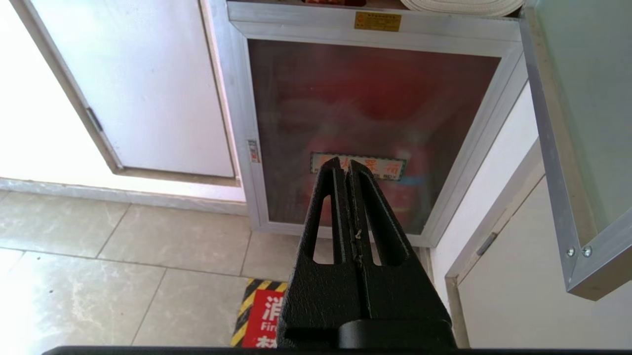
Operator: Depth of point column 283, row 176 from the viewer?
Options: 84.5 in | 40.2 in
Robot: 40.2 in
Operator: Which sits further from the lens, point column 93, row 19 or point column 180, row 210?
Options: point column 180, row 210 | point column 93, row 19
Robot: point column 180, row 210
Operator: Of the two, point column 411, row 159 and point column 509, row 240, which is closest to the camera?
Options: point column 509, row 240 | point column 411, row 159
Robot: point column 509, row 240
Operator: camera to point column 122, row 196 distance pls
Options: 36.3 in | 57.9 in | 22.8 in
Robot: 57.9 in
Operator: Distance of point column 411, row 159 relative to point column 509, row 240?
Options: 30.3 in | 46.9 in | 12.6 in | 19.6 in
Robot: 12.6 in
